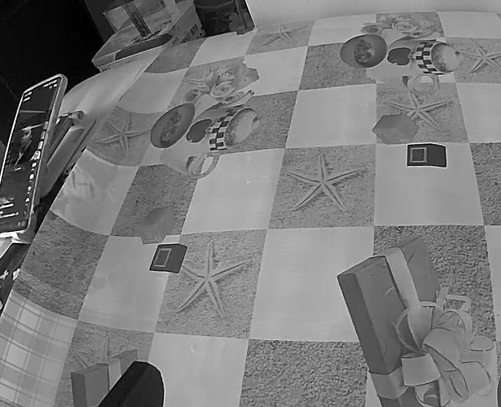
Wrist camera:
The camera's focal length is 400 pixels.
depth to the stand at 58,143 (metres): 0.397
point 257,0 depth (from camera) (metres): 0.429
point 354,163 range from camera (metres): 0.248
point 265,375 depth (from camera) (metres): 0.185
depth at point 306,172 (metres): 0.257
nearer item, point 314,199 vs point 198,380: point 198,380
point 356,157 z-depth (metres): 0.251
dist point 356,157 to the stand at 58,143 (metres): 0.317
